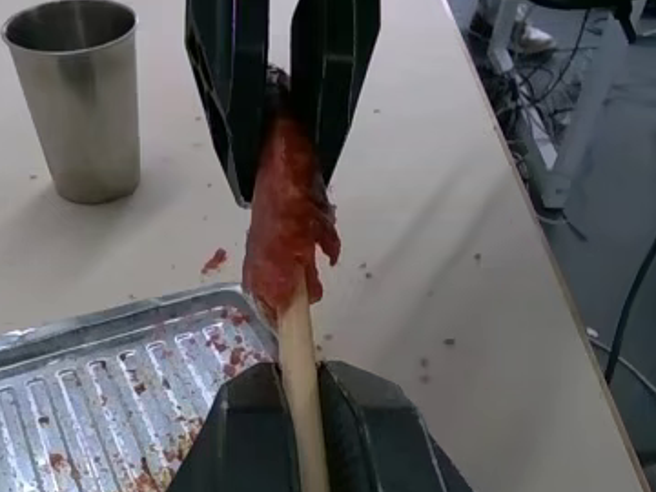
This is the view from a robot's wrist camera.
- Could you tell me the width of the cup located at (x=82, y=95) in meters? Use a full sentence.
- The width across the cup located at (x=82, y=95) works out to 0.050 m.
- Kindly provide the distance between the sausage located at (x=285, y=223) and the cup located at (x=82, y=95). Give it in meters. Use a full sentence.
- The distance of the sausage located at (x=285, y=223) from the cup located at (x=82, y=95) is about 0.236 m.
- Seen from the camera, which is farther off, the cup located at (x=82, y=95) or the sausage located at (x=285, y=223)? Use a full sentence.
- Of the cup located at (x=82, y=95) and the sausage located at (x=285, y=223), the more remote from the camera is the cup.
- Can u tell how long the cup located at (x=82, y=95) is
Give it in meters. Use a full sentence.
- Measured along its longest side, the cup located at (x=82, y=95) is about 0.095 m.
